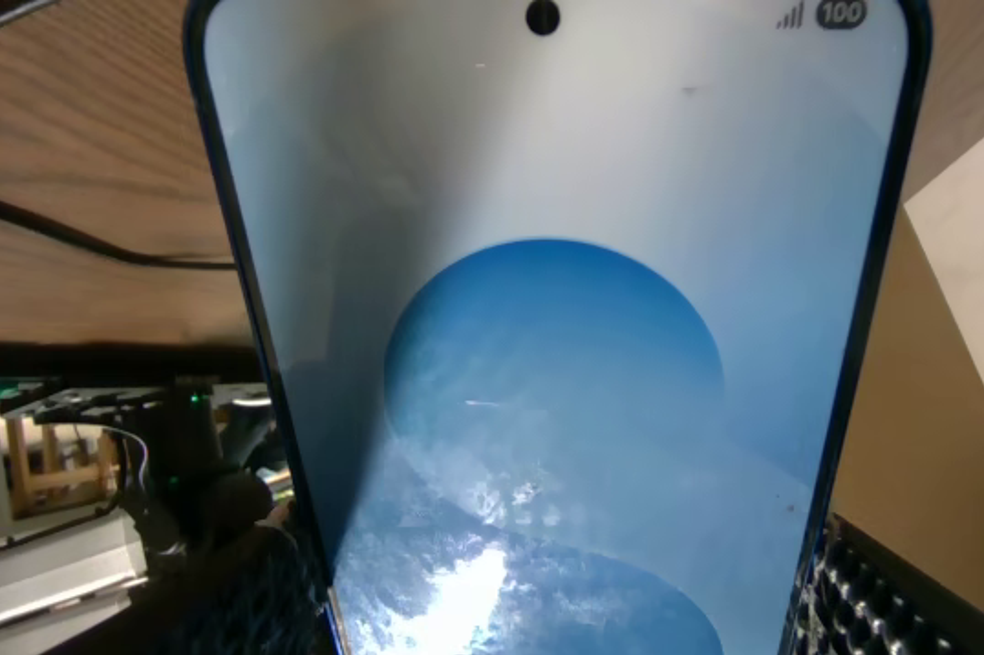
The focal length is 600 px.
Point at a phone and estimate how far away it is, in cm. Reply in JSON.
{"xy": [562, 191], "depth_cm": 6.7}
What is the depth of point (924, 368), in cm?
83.6
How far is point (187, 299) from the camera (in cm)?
37.2
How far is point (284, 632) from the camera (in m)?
0.089
